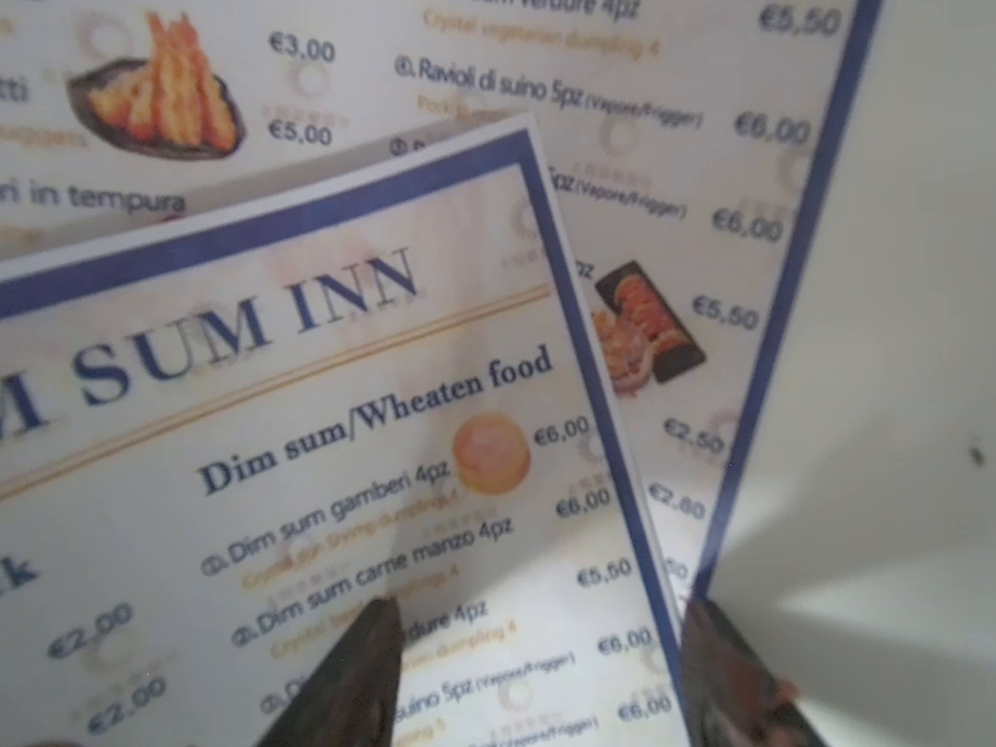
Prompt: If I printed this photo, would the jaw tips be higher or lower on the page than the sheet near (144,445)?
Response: lower

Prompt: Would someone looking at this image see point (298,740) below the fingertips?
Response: yes

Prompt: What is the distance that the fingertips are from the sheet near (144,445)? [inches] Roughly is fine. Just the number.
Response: 3

